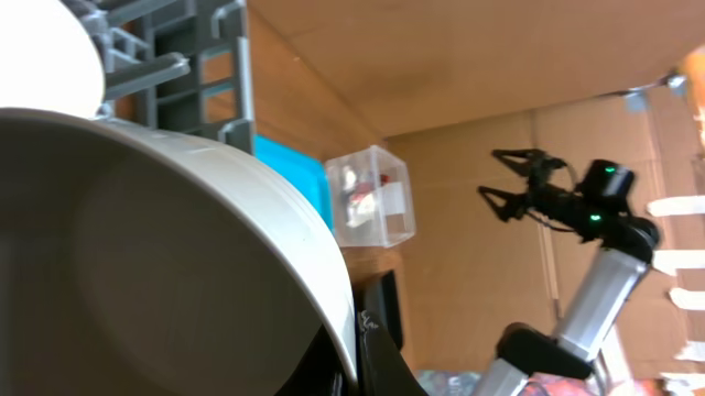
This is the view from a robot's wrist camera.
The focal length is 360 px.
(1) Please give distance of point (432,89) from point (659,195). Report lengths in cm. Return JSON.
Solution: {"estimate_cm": 74.2}
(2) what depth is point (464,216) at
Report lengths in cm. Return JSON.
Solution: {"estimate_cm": 116.5}
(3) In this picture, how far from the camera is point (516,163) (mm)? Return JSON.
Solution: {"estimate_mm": 618}
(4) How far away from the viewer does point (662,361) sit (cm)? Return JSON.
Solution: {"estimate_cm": 98.5}
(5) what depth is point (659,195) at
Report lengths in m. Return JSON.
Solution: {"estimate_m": 1.007}
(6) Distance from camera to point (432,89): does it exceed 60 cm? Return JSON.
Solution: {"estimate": true}
